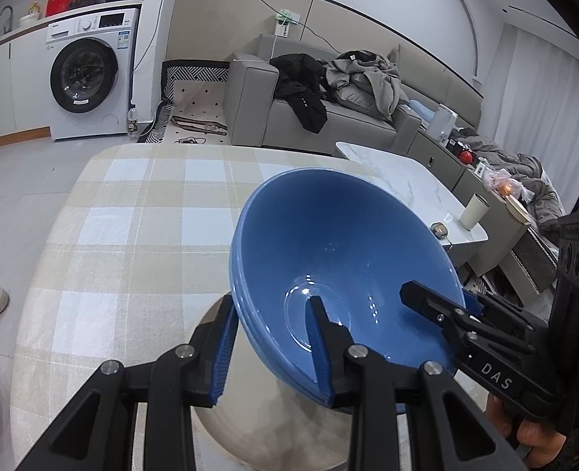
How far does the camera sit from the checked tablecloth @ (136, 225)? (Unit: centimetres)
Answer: 39.5
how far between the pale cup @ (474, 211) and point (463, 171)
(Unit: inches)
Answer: 30.2
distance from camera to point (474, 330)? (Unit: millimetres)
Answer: 118
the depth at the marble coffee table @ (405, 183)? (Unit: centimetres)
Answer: 122.6
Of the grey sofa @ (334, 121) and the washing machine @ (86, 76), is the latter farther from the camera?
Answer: no
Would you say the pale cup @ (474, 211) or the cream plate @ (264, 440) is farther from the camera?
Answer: pale cup
